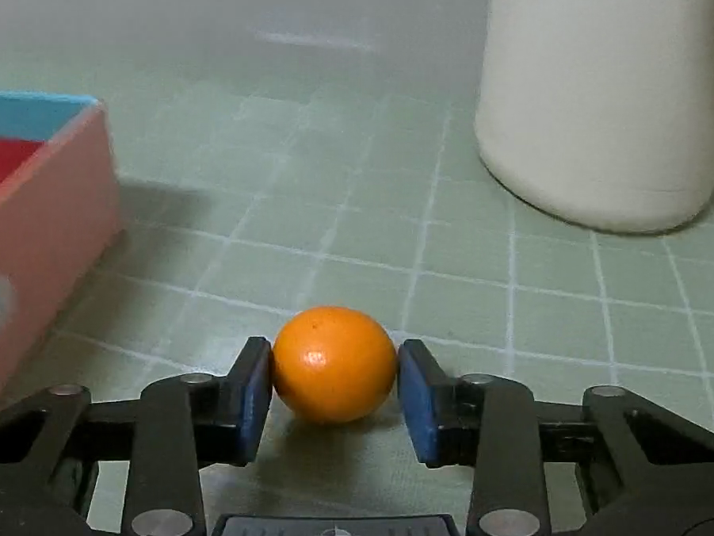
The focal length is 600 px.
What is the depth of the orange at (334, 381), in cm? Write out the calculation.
True size ≈ 3.1 cm
Edges: (334, 306), (334, 423)
Apparent size = 423 − 306 = 117 px
Depth = focal length × true size / apparent size = 600 × 3.1 / 117 = 15.9 cm
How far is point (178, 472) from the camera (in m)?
0.069
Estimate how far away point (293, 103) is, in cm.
35.4
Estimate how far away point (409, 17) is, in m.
0.377
